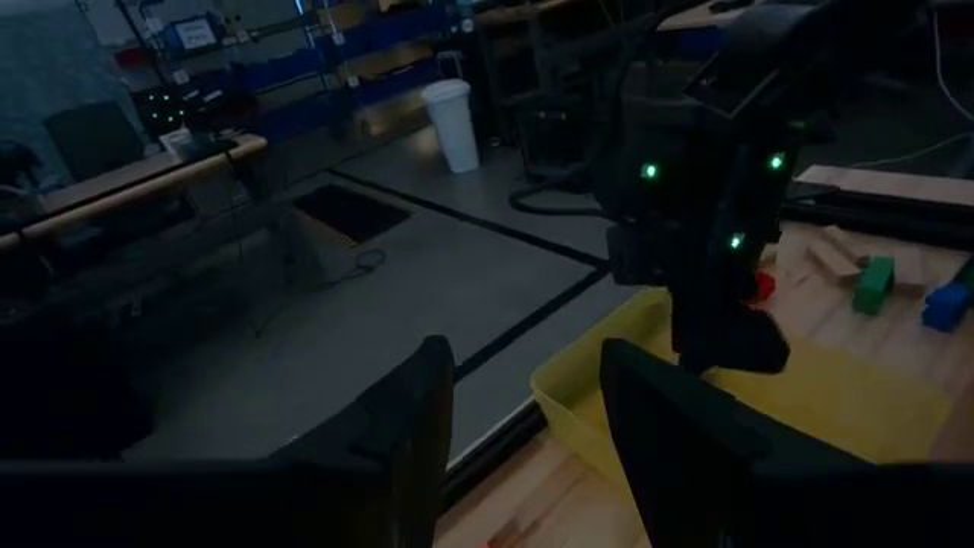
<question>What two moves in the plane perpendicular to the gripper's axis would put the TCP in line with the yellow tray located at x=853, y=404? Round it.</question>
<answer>Move the gripper 28 cm to the right and 18 cm down.</answer>
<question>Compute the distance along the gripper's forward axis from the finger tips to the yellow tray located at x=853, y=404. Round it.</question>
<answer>24 cm forward.</answer>
